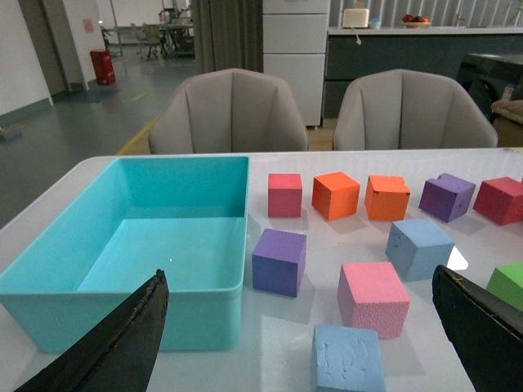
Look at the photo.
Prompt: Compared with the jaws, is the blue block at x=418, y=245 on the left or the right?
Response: right

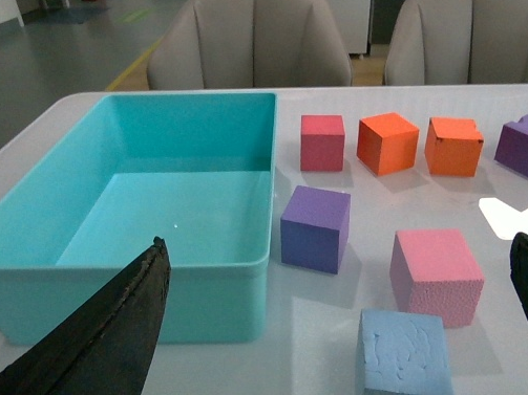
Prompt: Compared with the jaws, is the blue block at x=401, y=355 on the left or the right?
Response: right

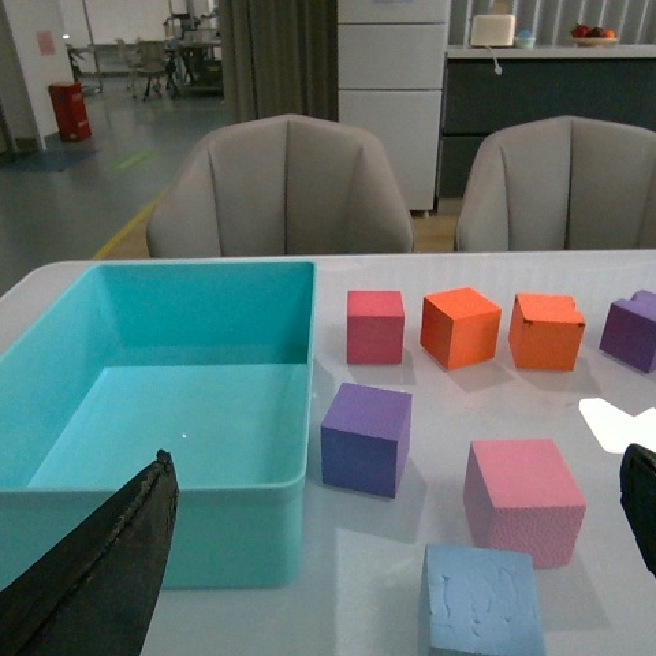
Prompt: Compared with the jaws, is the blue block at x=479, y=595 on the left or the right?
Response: right

